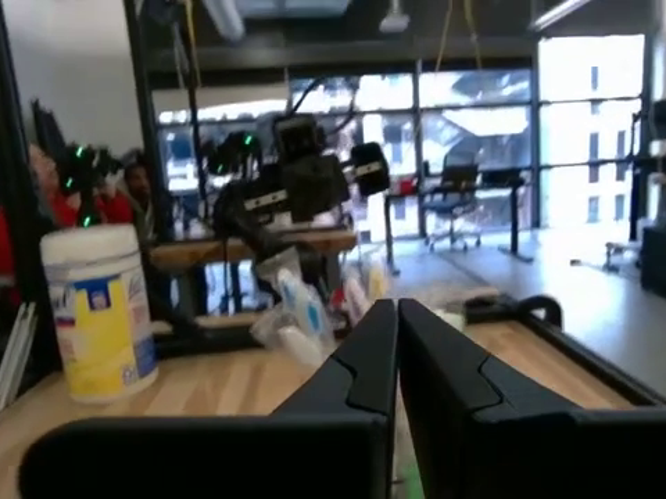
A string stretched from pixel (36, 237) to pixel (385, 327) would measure 70 centimetres.
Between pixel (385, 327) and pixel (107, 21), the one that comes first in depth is pixel (385, 327).
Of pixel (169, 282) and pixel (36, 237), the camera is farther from pixel (169, 282).
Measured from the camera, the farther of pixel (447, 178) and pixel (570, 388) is pixel (447, 178).
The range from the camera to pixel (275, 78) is 453 centimetres.
